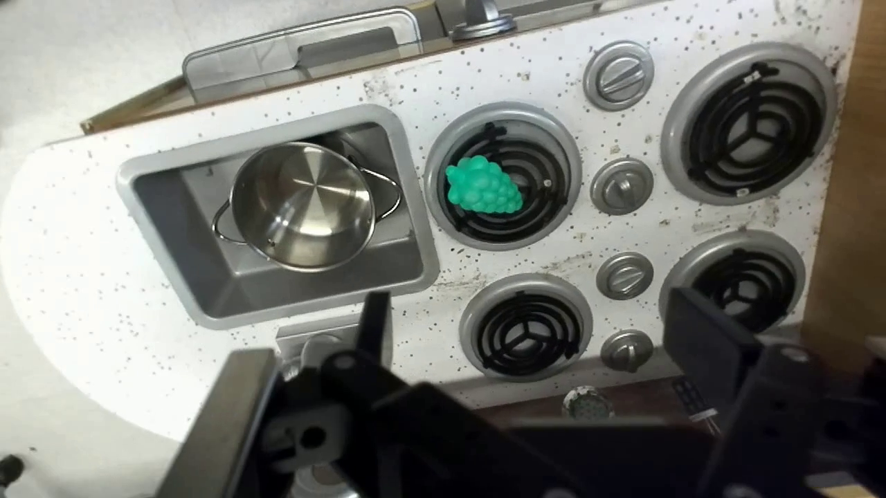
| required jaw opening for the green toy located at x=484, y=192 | 2.1 in |
